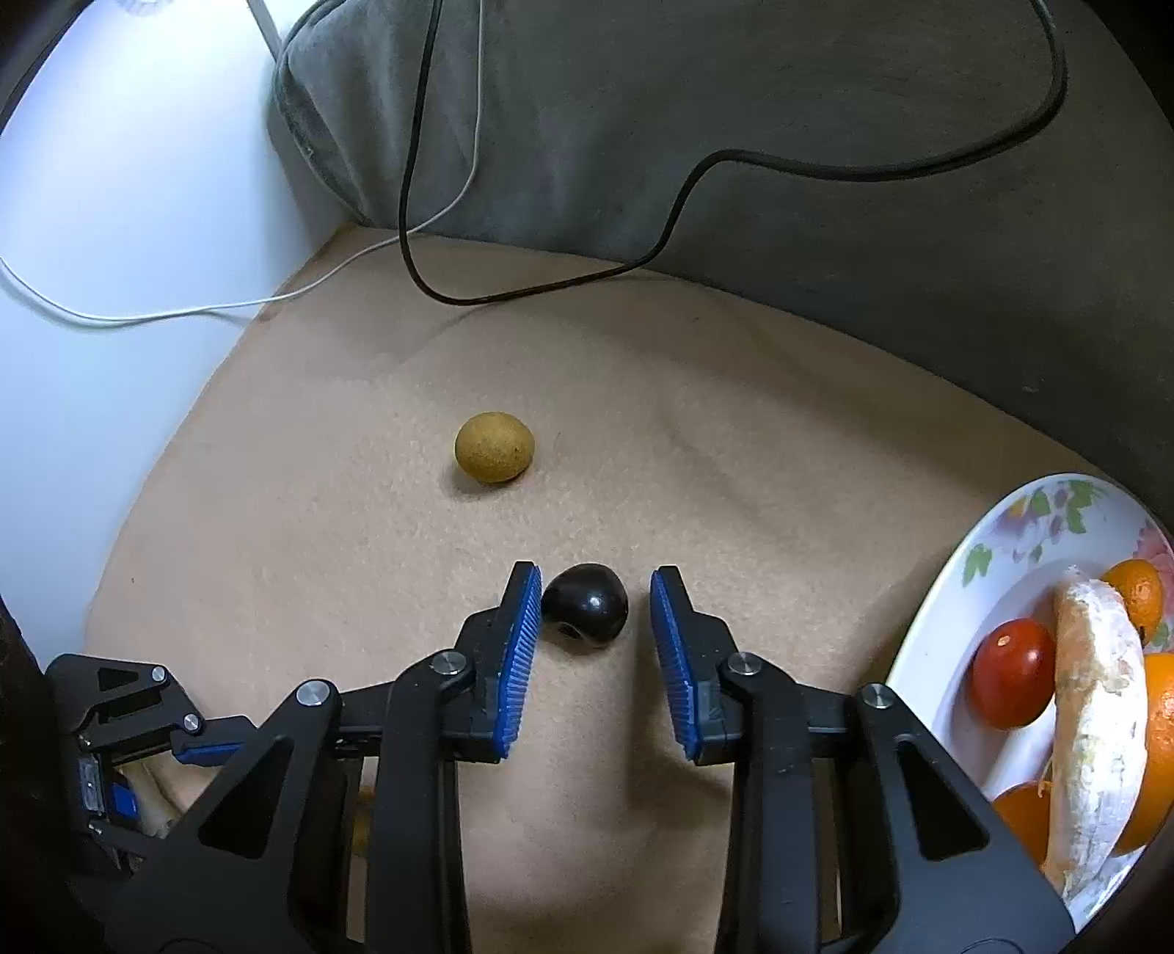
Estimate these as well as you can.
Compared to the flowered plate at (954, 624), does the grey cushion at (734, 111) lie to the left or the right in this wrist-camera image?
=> left
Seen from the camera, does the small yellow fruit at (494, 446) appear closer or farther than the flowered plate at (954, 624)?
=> farther
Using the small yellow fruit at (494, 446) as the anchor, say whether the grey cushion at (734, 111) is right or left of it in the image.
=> right
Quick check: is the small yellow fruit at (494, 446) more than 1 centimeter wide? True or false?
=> true
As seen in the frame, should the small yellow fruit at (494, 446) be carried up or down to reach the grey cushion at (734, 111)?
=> up
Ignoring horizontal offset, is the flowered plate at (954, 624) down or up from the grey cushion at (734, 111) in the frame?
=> down
